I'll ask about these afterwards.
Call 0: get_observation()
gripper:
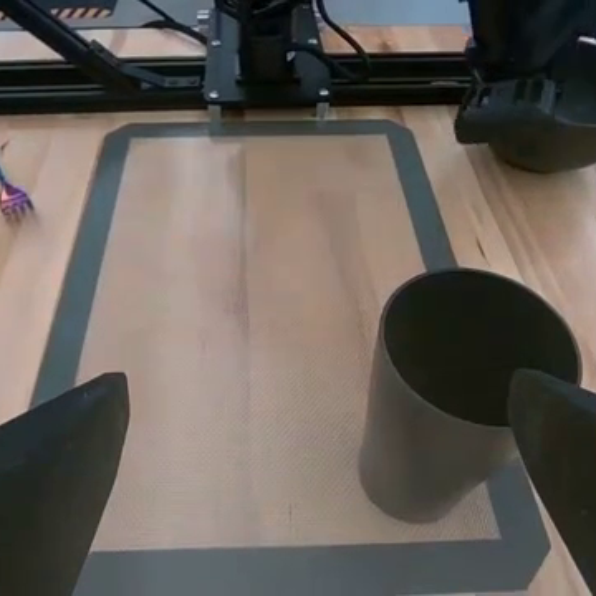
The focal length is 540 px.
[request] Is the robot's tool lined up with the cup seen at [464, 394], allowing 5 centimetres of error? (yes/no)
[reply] No
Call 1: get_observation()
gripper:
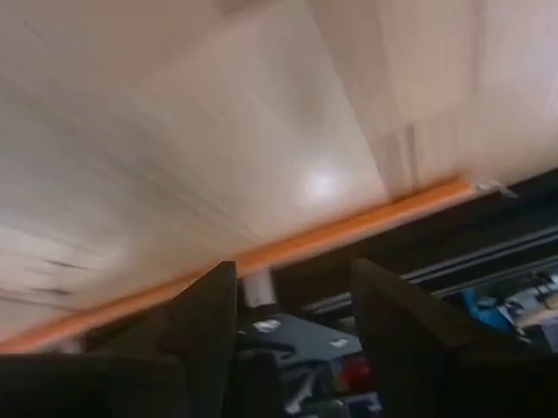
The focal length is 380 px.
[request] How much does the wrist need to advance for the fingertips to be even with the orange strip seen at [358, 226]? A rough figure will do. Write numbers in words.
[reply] Four centimetres
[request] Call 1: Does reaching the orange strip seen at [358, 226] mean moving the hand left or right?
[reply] Right
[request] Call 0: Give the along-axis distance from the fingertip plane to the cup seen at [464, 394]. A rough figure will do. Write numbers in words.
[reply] Fourteen centimetres
